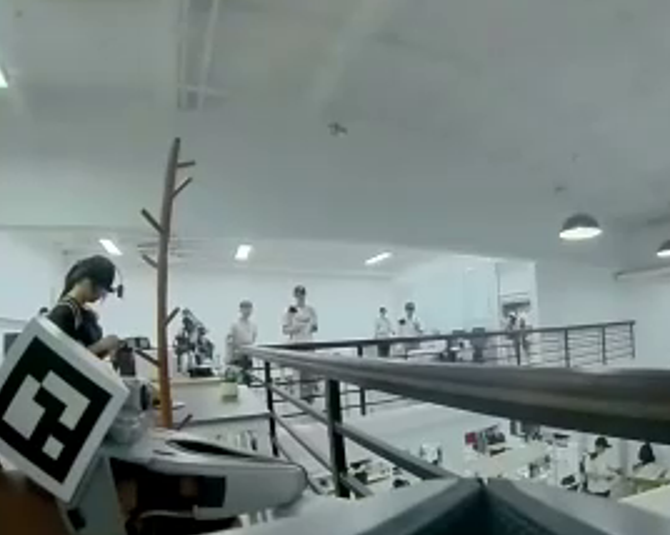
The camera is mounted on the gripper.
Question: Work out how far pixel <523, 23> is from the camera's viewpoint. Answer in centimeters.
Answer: 259.9

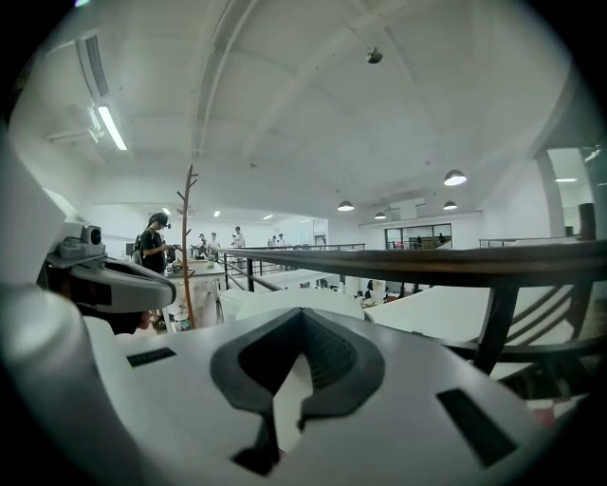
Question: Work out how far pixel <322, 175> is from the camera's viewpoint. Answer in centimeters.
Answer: 454.9

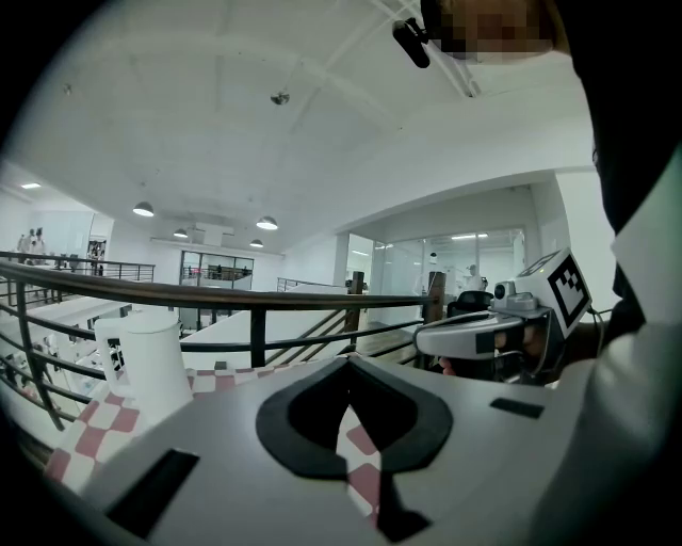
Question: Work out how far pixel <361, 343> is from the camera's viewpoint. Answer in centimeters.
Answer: 281.9

